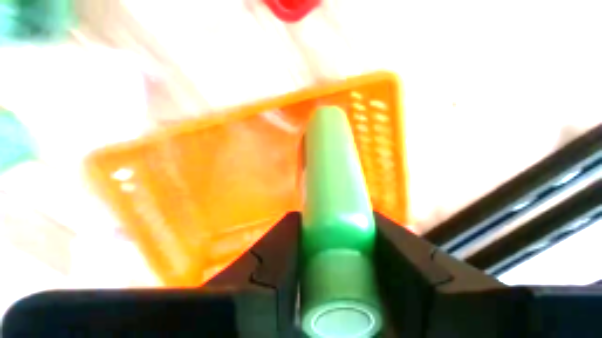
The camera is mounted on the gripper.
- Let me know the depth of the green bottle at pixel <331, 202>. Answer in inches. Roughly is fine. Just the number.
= 4
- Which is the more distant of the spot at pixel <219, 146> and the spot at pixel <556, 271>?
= spot at pixel <556, 271>
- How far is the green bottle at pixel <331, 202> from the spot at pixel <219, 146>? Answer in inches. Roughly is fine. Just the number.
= 5
